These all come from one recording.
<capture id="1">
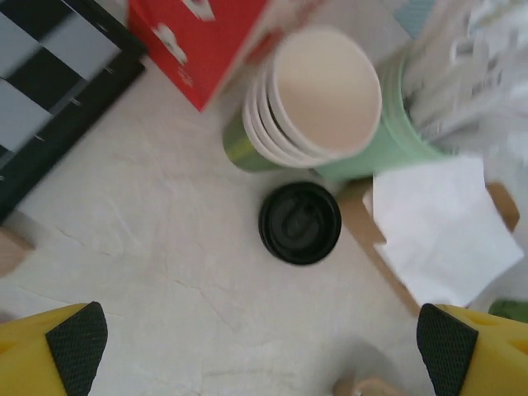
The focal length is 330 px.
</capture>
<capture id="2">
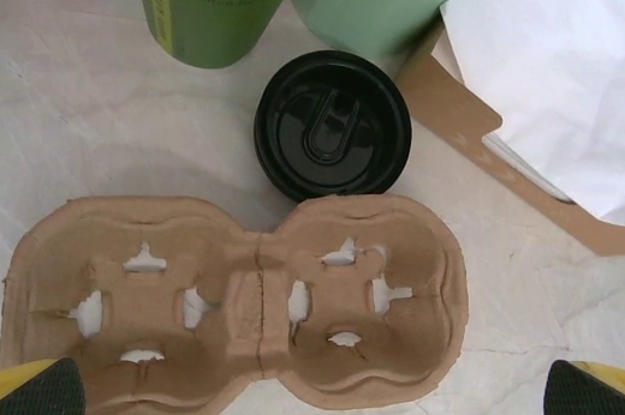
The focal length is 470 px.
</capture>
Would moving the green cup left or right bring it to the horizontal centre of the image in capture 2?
right
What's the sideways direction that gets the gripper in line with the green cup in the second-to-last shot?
right
